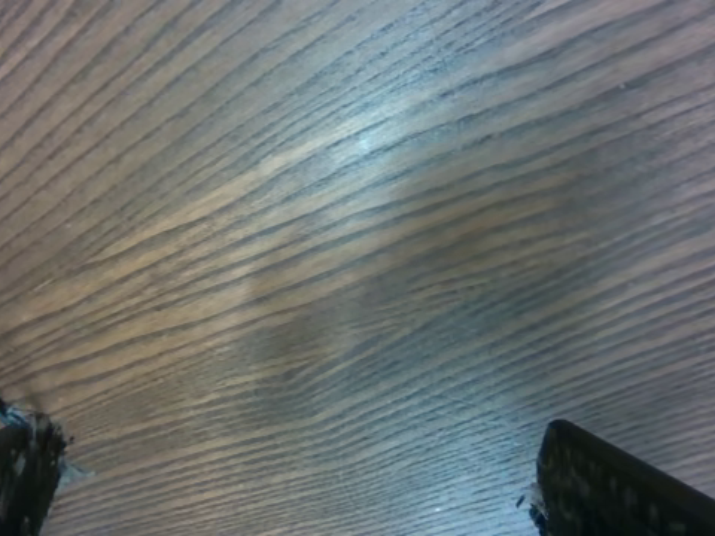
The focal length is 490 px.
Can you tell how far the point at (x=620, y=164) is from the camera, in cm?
It's roughly 15.1 cm from the lens.
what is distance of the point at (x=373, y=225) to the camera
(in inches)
Maybe 6.5 in.
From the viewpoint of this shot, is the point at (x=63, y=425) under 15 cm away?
no
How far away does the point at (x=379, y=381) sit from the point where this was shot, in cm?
Estimated at 17.6 cm.
